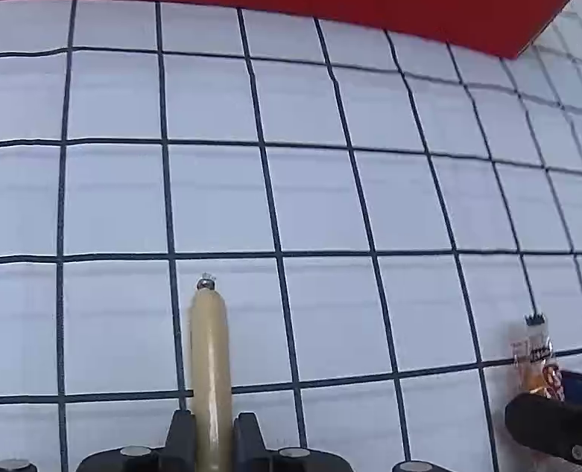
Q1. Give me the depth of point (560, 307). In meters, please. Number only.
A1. 0.228

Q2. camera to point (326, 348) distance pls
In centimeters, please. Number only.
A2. 18.6

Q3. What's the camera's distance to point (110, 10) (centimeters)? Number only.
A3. 22.3

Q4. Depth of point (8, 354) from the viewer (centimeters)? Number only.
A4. 15.2

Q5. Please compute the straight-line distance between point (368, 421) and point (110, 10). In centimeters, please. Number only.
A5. 19.8

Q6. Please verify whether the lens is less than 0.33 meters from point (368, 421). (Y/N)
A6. Y

